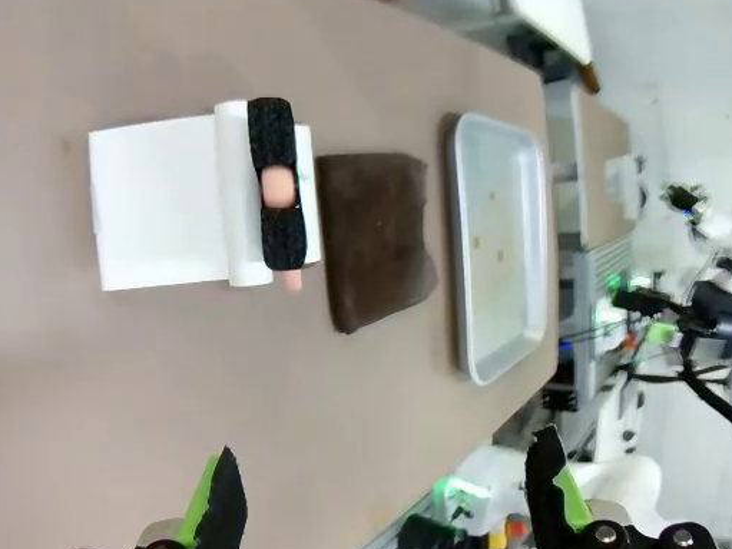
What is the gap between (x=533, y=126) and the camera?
34.99 inches

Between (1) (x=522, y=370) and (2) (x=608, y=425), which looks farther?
(2) (x=608, y=425)

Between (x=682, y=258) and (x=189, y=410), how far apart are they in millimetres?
3580

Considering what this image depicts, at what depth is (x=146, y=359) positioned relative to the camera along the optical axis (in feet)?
1.08

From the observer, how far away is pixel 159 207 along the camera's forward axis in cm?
29.8

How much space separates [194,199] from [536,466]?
24.7 cm

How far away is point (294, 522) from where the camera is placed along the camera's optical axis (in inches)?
17.31

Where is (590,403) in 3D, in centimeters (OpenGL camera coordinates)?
(93.9, -52.7, -197.9)

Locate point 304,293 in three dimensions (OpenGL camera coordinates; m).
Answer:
(-0.053, -0.016, -0.449)

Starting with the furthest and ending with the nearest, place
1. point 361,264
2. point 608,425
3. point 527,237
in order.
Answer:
point 608,425, point 527,237, point 361,264

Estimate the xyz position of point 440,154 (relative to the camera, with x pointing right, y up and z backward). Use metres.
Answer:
(0.093, 0.148, -0.627)

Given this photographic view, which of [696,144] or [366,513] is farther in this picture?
[696,144]

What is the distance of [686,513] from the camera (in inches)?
122.53

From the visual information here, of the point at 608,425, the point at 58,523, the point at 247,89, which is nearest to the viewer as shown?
the point at 58,523

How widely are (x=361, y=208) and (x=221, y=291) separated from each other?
0.569ft

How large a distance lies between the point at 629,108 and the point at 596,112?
1.50 m

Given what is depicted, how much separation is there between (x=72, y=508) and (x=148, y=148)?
0.786ft

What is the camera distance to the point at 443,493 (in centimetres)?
91.0

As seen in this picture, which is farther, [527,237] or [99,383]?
[527,237]

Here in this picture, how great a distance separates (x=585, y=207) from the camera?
1835 mm

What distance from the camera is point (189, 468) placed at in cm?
35.5

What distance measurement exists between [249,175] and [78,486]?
230mm

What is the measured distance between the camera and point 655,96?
3.04m
